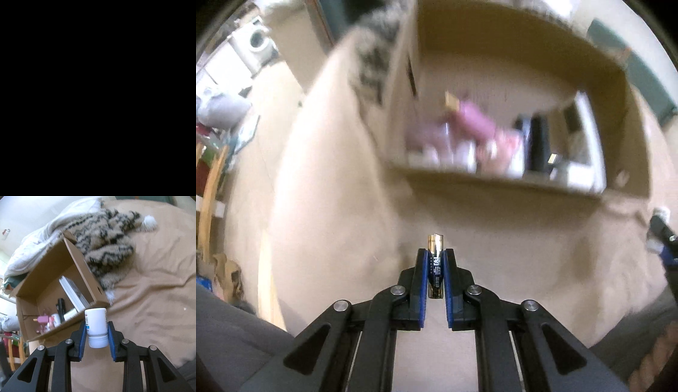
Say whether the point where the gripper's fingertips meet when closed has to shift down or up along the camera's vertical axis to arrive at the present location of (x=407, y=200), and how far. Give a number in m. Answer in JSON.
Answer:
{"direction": "up", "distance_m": 0.039}

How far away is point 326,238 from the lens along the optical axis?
0.160 meters

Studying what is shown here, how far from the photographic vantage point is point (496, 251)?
166mm

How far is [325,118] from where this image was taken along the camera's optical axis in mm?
198

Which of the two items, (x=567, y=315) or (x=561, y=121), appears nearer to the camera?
(x=567, y=315)

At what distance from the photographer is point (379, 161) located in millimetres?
181

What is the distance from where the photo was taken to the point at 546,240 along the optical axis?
171 millimetres

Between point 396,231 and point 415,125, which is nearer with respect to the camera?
point 396,231

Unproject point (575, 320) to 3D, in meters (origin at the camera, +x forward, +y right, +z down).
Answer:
(0.147, 0.175, 0.144)

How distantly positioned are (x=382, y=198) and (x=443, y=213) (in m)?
0.060

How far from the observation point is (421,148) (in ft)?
0.518

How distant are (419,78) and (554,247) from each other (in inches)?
9.68

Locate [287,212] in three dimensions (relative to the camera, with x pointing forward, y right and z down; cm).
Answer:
(16.4, -17.0, 0.8)

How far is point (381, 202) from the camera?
0.171 m

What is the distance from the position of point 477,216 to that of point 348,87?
249mm

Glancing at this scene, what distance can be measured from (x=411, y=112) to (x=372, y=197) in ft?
0.308

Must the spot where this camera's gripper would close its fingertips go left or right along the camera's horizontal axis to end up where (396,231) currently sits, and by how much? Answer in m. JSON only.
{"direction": "left", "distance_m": 0.035}

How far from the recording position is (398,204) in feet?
0.562

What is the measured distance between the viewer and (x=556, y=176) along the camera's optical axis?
166 millimetres

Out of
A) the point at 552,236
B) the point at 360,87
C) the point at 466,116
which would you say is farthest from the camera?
the point at 360,87

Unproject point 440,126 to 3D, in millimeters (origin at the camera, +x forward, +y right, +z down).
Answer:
(161, 5, -73)

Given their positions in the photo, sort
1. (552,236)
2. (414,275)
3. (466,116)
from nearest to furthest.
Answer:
1. (414,275)
2. (466,116)
3. (552,236)

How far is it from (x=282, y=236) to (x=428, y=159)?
184 mm

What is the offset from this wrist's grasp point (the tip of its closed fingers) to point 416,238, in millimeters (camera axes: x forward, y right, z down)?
(35, -17, -5)

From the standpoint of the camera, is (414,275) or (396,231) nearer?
(414,275)

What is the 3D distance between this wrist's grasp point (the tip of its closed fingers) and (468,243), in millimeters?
48

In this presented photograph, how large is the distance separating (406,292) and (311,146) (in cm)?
21.3
